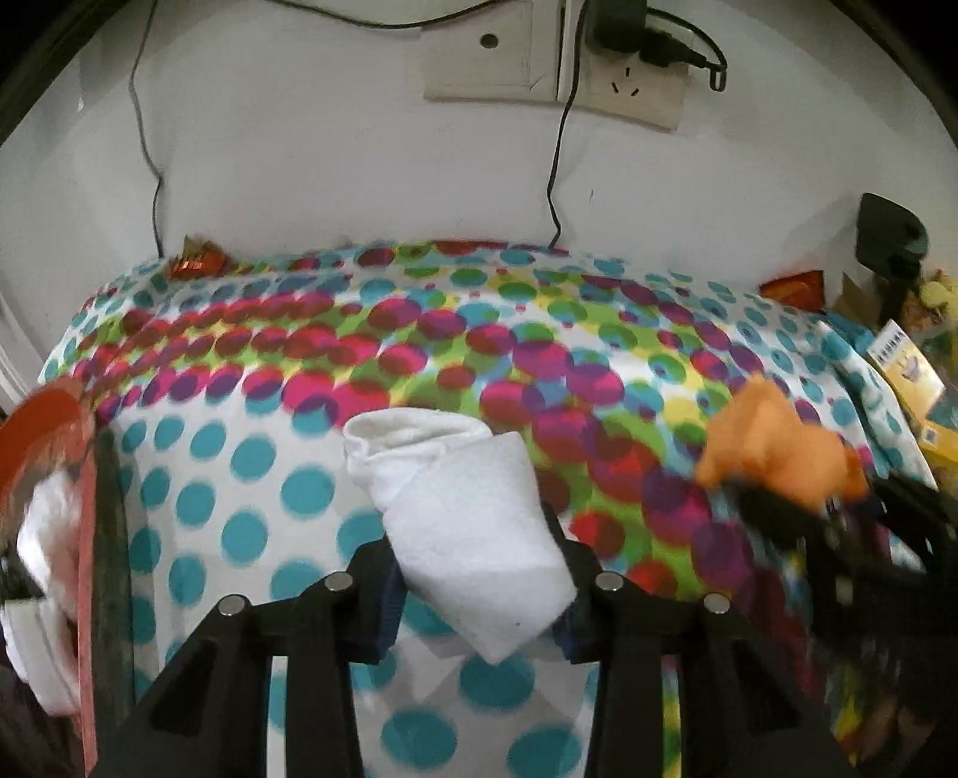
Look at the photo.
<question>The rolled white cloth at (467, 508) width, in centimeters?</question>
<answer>About 4.2 cm across.</answer>
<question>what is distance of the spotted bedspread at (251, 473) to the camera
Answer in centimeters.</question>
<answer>Around 14.1 cm.</answer>
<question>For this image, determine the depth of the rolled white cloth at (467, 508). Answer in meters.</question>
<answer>About 0.089 m.</answer>
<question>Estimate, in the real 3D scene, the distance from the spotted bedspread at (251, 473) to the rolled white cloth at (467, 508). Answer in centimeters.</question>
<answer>11.1 cm or so.</answer>
